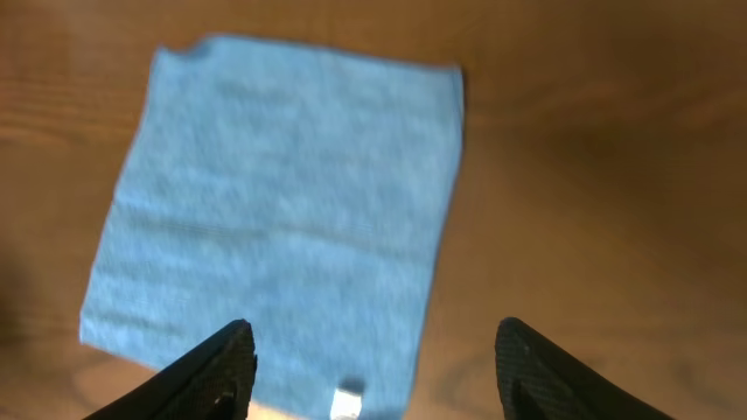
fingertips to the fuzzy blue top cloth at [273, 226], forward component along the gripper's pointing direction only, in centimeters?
22.1 cm
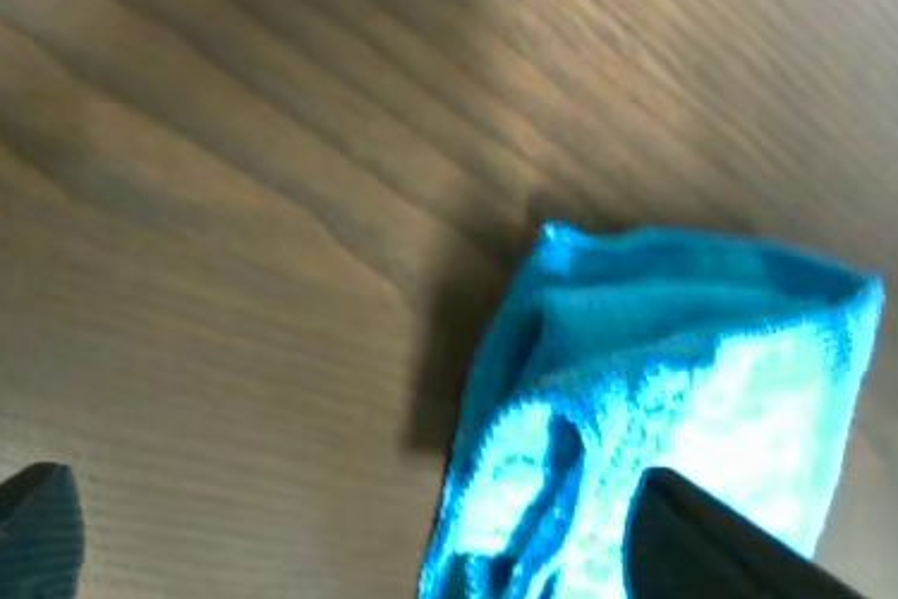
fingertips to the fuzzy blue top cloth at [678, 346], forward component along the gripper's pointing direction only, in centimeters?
7.2 cm
